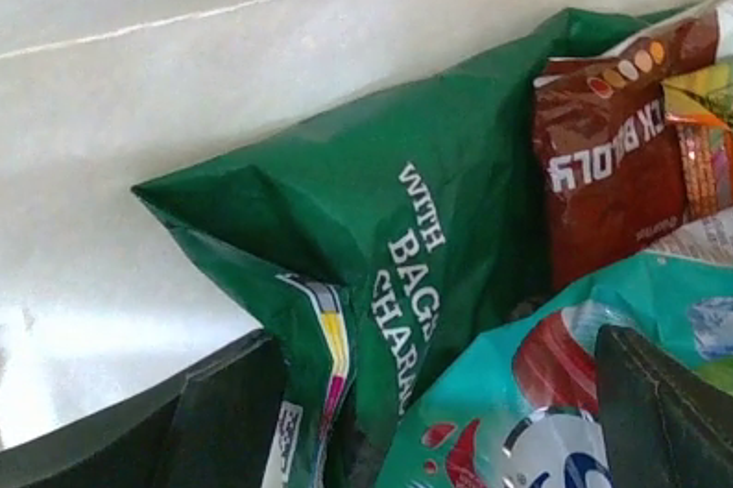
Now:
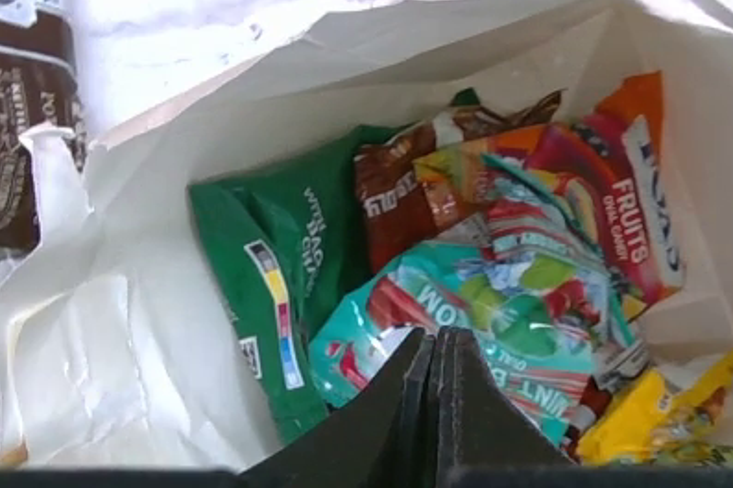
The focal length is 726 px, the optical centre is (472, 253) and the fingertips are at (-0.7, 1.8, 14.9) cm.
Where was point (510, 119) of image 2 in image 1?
out of view
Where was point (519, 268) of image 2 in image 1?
out of view
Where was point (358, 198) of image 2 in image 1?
[538, 155]
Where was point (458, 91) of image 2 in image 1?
out of view
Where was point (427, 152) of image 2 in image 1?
[695, 67]
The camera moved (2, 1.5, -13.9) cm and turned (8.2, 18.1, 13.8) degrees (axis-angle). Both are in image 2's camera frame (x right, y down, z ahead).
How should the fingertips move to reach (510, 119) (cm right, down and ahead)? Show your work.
In image 1: out of view, so can't triangulate
Depth ~ 36.5 cm
Right of the camera = (x - centre x) * depth / focal length = (510 - 472) * 36.5 / 726 = 1.9 cm
Down from the camera = (y - centre y) * depth / focal length = (119 - 253) * 36.5 / 726 = -6.7 cm
Offset = (right, down, depth) - fingertips = (1.9, -6.7, 36.5) - (-0.7, 1.8, 14.9) = (2.6, -8.5, 21.6) cm
If I closed now, would that point be between the fingertips? no
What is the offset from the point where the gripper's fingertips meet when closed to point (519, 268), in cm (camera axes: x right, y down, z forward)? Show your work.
In image 1: out of view, so can't triangulate
Depth ~ 29.6 cm
Right of the camera = (x - centre x) * depth / focal length = (519 - 472) * 29.6 / 726 = 1.9 cm
Down from the camera = (y - centre y) * depth / focal length = (268 - 253) * 29.6 / 726 = 0.6 cm
Offset = (right, down, depth) - fingertips = (1.9, 0.6, 29.6) - (-0.7, 1.8, 14.9) = (2.6, -1.2, 14.7) cm
If I closed now, would that point be between the fingertips? no
